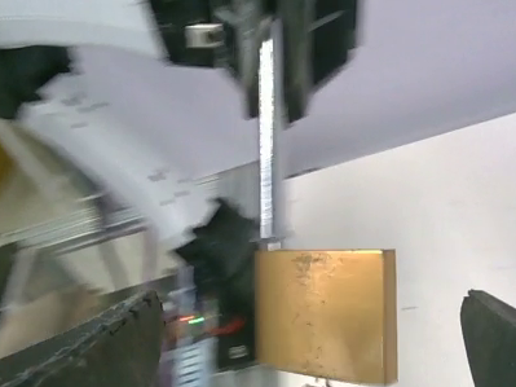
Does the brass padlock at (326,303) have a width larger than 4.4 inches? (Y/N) N.
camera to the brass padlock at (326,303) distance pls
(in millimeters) About 168 millimeters from the camera.
